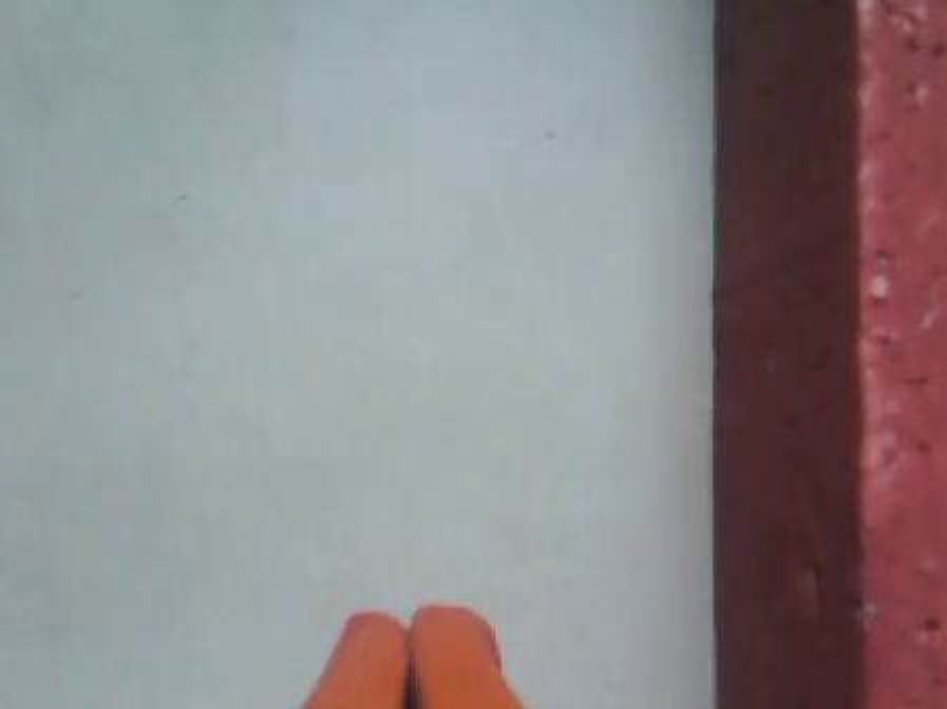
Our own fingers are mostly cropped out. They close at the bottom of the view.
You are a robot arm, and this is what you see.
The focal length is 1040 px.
fingertips to the speckled brick @ (907, 91): 9 centimetres
